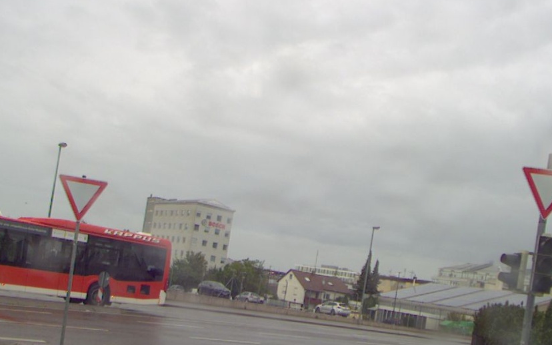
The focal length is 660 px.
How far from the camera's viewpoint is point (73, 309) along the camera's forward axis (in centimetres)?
2257

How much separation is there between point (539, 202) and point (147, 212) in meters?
6.34

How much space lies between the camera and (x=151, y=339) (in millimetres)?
17419

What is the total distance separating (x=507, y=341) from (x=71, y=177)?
8323 mm

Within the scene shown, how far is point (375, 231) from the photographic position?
180 ft

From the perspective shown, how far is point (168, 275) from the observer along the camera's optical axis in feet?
92.6

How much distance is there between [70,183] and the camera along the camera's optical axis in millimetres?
11155

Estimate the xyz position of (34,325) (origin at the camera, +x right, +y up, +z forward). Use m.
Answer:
(-1.66, -1.00, 4.33)

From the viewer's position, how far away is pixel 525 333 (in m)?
10.6

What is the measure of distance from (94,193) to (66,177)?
534 mm

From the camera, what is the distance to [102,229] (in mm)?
26259

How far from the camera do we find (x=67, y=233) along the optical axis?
25.1 metres

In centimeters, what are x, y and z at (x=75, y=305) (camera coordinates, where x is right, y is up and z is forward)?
(-729, -459, 2310)

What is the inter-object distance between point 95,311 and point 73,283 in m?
2.44

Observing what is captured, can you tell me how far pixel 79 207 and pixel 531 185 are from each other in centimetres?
727

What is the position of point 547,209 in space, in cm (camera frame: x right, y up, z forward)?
(404, -56, 1007)

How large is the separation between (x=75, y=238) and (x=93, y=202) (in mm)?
15016

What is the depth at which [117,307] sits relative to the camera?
2461 cm
